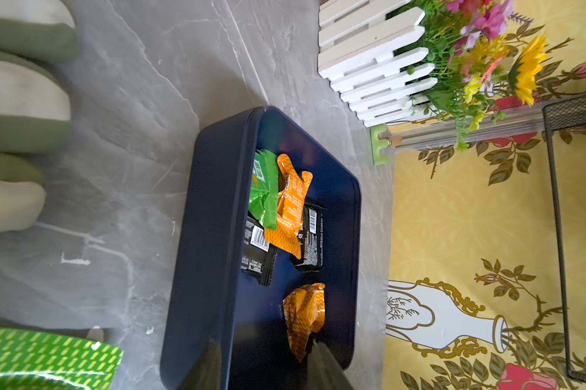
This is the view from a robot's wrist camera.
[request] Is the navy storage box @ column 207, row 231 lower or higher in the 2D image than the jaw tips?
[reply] In the 2D image, the navy storage box @ column 207, row 231 appears higher than the jaw tips.
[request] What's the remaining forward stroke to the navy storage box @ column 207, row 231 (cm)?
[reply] About 7.3 centimetres, forward only.
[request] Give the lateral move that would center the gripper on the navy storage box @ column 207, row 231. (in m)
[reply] About 0.033 metres to the left, I think.
